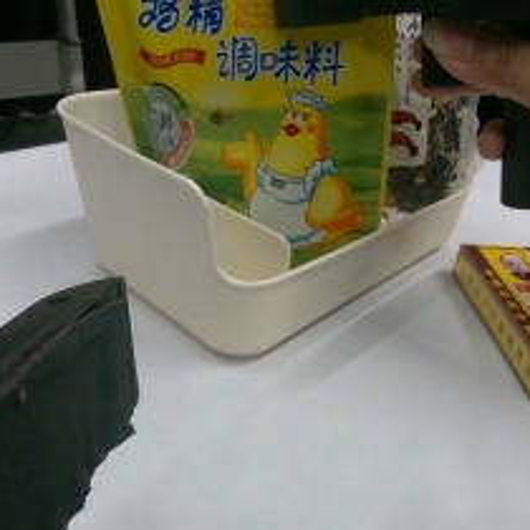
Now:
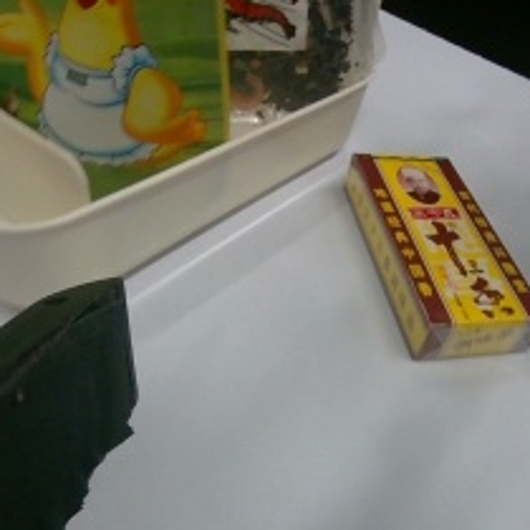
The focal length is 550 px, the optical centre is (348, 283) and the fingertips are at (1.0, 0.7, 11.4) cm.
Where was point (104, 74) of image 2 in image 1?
[298, 180]
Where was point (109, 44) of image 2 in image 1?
[305, 159]
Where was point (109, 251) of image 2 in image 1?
[295, 309]
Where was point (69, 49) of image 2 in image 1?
[275, 163]
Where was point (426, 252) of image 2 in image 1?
out of view
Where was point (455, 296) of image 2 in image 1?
out of view
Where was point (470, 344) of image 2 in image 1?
out of view
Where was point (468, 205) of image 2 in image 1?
out of view
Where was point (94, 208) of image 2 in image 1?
[294, 273]
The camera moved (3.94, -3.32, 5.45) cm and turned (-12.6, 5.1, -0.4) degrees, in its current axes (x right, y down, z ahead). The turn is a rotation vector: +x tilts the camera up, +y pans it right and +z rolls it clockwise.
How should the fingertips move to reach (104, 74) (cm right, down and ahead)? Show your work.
Same point in image 1: (298, 180)
Lens distortion: small
With the camera's turn undone = (298, 180) rotated by (12.6, -5.1, 0.4) degrees = (244, 44)
Disparity in x = 244 − 104 = 140 px
Pixels from centre = 244 − 348 = -104 px
Depth = (focal length × move right − pixels from centre × move ahead) ÷ disparity = (550 × 3.94 − (-104) × 5.45) ÷ 140 = (2167 − (-566.8)) ÷ 140 = 2733.8 ÷ 140 = 19.5 cm
Right of the camera = (x − centre x) × depth ÷ focal length = (104 − 348) × 19.5 ÷ 550 = -8.7 cm
Down from the camera = (y − centre y) × depth ÷ focal length = (74 − 283) × 19.5 ÷ 550 = -7.4 cm
Offset = (right, down, depth) − fingertips = (-8.7, -7.4, 19.5) − (1.0, 0.7, 11.4) = (-9.7, -8.1, 8.1) cm
Is that point where the fingertips would close? no
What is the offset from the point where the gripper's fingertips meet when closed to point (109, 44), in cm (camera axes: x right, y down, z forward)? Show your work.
Same point in image 1: (305, 159)
Lens distortion: small
With the camera's turn undone = (305, 159) rotated by (12.6, -5.1, 0.4) degrees = (251, 20)
Disparity in x = 251 − 109 = 142 px
Pixels from centre = 251 − 348 = -97 px
Depth = (focal length × move right − pixels from centre × move ahead) ÷ disparity = (550 × 3.94 − (-97) × 5.45) ÷ 142 = (2167 − (-528.65)) ÷ 142 = 2695.65 ÷ 142 = 19.0 cm
Right of the camera ≈ -8.3 cm
Down from the camera ≈ -8.4 cm
Offset = (right, down, depth) − fingertips = (-8.3, -8.4, 19.0) − (1.0, 0.7, 11.4) = (-9.3, -9.1, 7.6) cm
Is that point where the fingertips would close? no
